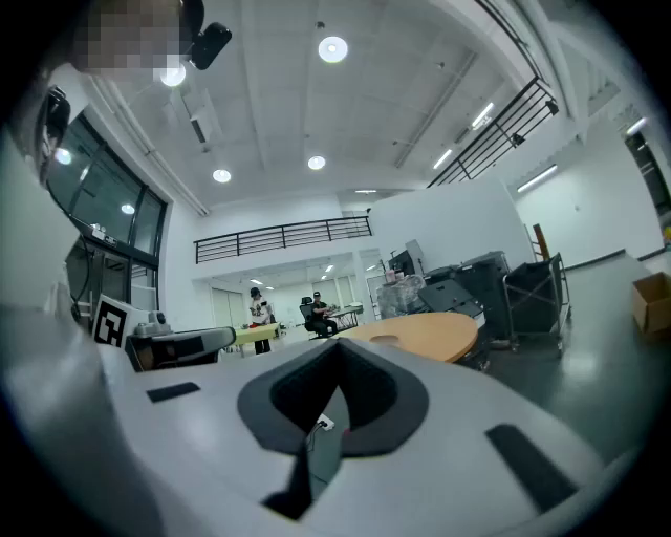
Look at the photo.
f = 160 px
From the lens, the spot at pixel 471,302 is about 1.158 metres away.
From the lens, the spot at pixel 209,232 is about 4.518 metres away.
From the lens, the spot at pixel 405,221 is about 3.528 metres away.
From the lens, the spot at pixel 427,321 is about 0.984 metres away.
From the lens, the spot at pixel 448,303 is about 1.230 metres away.
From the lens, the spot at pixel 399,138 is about 4.637 metres away.
